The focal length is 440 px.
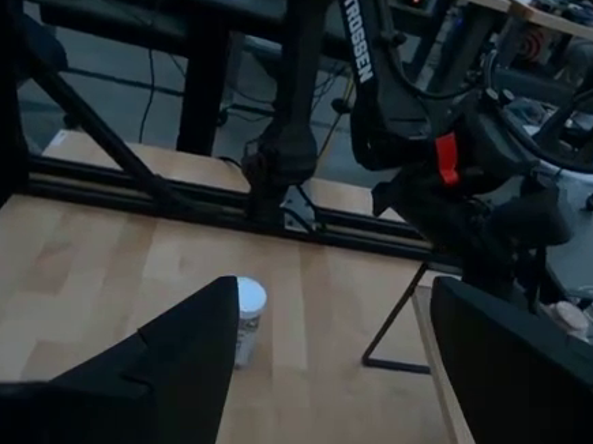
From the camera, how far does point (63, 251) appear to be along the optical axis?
56.8cm

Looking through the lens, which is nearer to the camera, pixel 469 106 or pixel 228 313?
pixel 228 313

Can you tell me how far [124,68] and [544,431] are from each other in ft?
9.734

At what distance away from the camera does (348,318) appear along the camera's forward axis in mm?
610

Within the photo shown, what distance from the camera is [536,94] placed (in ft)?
7.674

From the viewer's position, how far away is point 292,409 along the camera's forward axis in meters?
0.485

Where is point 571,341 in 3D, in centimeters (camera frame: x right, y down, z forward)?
(4.5, 1.9, 7.2)

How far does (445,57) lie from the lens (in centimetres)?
253.4

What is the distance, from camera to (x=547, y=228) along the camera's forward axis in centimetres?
36.1

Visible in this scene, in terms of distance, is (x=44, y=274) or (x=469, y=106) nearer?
(x=469, y=106)

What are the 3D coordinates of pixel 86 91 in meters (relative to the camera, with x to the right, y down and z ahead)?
(-1.126, -0.698, 2.349)

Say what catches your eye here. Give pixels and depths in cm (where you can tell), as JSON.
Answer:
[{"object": "white-lidded jar", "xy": [246, 318]}, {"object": "thin black shelf leg", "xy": [386, 327], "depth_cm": 52.4}]

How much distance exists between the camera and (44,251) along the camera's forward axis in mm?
559

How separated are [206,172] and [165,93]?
1.986 m

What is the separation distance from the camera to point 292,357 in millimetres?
538

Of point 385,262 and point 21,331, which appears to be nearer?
point 21,331

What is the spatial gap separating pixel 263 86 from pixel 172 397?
2898 mm

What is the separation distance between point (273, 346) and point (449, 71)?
2.331 meters
